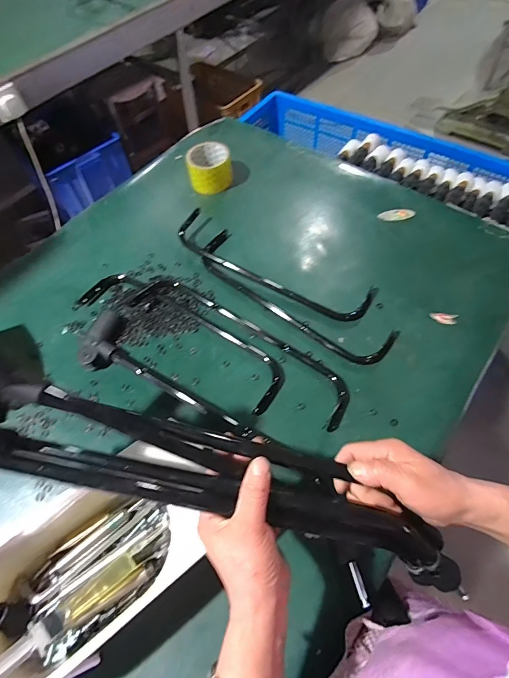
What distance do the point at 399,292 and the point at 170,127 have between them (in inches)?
60.44

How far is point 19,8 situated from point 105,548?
1.868 metres

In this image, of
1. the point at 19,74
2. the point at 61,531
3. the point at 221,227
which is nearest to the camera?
the point at 61,531

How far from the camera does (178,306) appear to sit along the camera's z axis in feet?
2.015

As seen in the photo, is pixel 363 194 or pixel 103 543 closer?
pixel 103 543

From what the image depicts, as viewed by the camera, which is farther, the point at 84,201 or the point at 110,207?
the point at 84,201

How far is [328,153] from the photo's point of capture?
4.511 feet

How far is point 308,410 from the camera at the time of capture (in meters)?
0.518

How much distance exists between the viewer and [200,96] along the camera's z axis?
6.117ft

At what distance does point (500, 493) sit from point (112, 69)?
1.846 meters

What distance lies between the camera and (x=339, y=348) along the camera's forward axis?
0.566 meters

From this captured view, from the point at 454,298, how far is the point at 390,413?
0.221m

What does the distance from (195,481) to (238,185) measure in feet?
2.018

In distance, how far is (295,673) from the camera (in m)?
0.368

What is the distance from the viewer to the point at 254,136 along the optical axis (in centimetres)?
79.4

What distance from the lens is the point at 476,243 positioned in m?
0.639

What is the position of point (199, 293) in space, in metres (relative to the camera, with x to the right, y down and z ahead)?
(-0.093, -0.077, 0.625)

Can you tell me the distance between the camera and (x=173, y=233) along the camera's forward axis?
0.691 meters

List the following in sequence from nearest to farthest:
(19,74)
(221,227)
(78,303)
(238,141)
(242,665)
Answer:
(242,665) → (78,303) → (221,227) → (238,141) → (19,74)

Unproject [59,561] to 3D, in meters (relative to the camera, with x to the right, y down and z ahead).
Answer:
(-0.222, 0.253, 0.420)

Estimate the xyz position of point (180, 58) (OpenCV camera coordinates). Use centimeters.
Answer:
(-29.6, -112.8, 147.8)

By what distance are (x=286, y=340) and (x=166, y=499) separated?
309 millimetres

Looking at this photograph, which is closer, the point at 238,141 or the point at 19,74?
the point at 238,141
